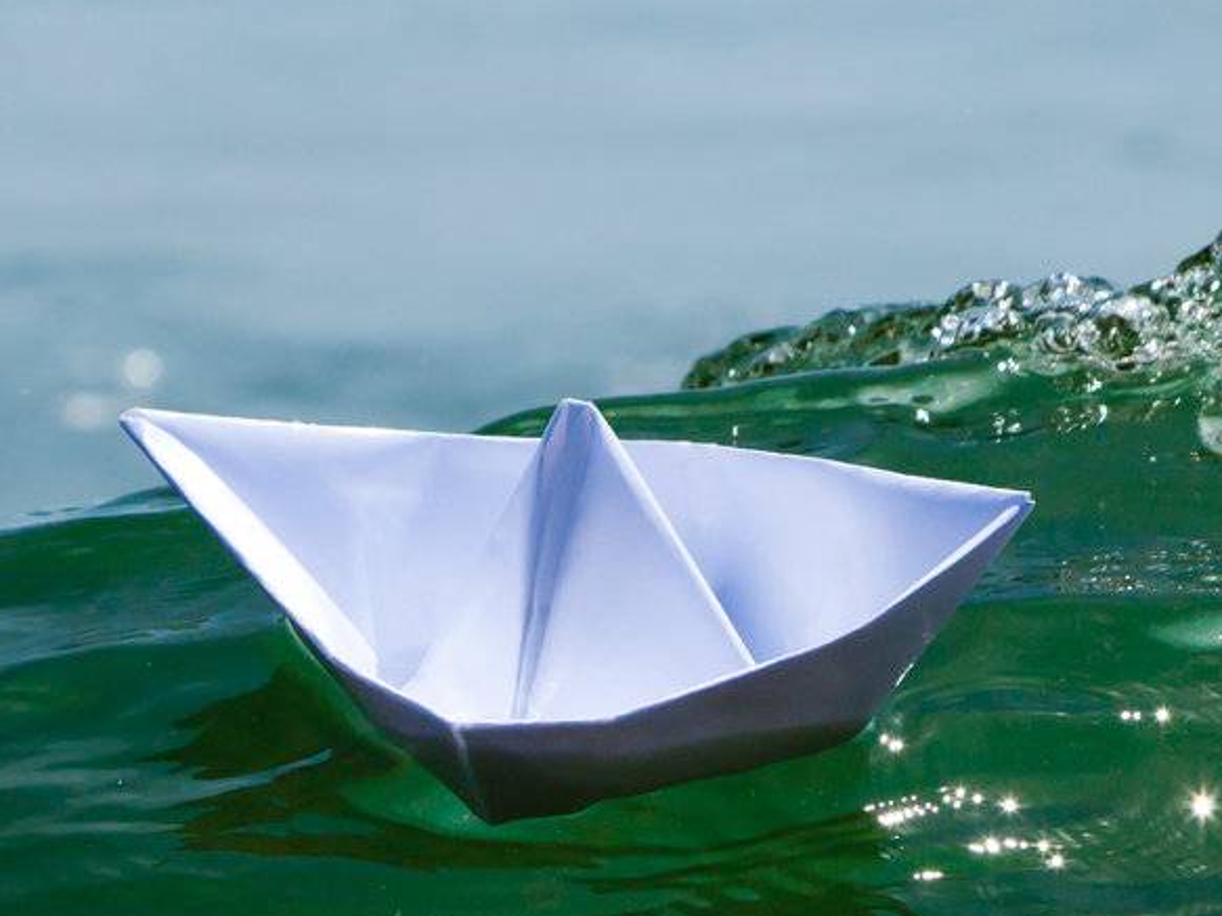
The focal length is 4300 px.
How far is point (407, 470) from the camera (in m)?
0.989
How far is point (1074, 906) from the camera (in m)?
0.951
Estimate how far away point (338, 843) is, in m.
0.956
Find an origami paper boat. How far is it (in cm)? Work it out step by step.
Position in the image: (585, 590)
Edge pixels: (156, 468), (940, 623)
Size in pixels = sqrt((940 - 156)**2 + (623 - 468)**2) = 799 px
Physical size ~ 18.0 cm
Distance = focal length * physical size / size in pixels = 4300 * 18.0 / 799 = 96.9 cm
